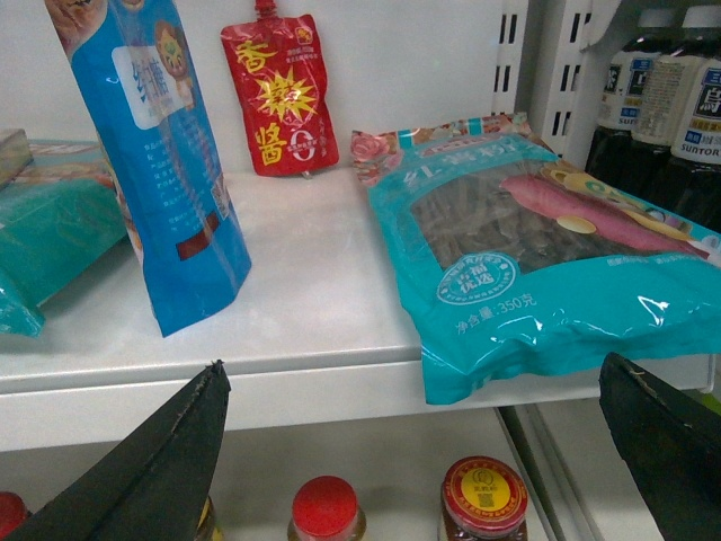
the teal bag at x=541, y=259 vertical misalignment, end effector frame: Down by 4 cm.
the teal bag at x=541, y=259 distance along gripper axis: 14 cm.
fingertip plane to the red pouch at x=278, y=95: 42 cm.
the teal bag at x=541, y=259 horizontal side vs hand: Right.
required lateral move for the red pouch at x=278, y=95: Left.
